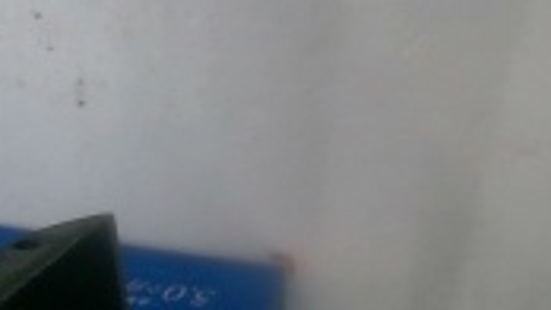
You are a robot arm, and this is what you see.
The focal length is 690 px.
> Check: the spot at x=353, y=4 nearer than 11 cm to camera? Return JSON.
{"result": false}
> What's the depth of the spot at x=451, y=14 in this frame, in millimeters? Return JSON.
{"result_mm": 219}
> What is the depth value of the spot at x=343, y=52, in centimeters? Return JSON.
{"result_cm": 23.3}
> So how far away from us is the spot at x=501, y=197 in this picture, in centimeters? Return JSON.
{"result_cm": 23.6}
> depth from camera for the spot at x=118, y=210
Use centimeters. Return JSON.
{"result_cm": 27.7}
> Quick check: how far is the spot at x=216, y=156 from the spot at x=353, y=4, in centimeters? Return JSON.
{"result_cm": 7.5}
